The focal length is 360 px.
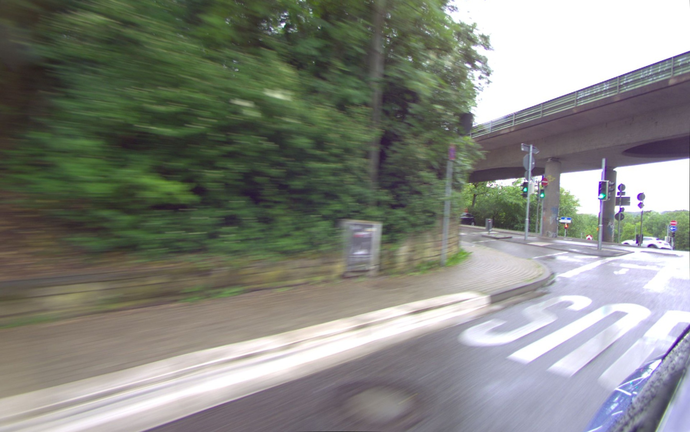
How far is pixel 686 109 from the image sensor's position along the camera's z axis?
17.9 metres

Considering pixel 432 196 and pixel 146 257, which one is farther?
pixel 432 196

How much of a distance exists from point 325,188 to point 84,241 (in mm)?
3635

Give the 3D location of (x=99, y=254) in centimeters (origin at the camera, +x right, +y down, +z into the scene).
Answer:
(-317, 54, 469)

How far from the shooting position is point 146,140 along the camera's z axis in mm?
6047

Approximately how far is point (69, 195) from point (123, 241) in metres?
1.46

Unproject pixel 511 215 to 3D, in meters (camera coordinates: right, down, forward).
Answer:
(20.60, 0.41, 42.98)

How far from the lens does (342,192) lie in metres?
6.65

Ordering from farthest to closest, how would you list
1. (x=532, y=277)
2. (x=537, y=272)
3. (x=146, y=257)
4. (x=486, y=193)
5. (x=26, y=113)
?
(x=486, y=193) > (x=537, y=272) > (x=532, y=277) > (x=26, y=113) > (x=146, y=257)

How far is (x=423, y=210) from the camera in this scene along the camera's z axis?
8798 millimetres

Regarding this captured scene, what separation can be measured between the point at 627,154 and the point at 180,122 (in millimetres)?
28198

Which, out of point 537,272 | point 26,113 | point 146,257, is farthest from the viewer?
point 537,272

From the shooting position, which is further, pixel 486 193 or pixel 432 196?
pixel 486 193

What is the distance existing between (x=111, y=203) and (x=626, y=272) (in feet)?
39.6

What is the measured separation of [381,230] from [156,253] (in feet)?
15.1

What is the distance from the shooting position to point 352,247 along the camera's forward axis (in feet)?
22.1

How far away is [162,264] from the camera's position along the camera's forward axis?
4741 mm

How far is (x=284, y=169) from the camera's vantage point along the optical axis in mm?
6216

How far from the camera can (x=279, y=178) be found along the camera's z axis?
6.26 m

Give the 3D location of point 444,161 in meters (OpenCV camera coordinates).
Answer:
(2.85, -1.32, 9.82)

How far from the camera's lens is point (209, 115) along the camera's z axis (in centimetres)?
484

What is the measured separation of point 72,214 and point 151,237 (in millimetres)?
1251

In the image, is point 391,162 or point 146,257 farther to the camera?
point 391,162
